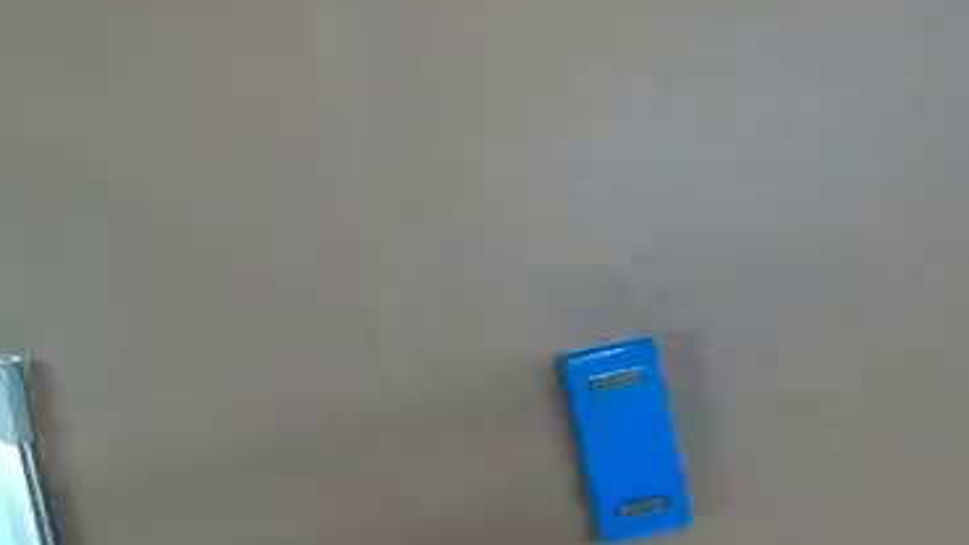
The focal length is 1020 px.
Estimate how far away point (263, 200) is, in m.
0.57
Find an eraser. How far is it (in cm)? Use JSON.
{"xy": [627, 436], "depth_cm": 55.6}
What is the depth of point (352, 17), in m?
0.57
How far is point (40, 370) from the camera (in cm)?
57.5
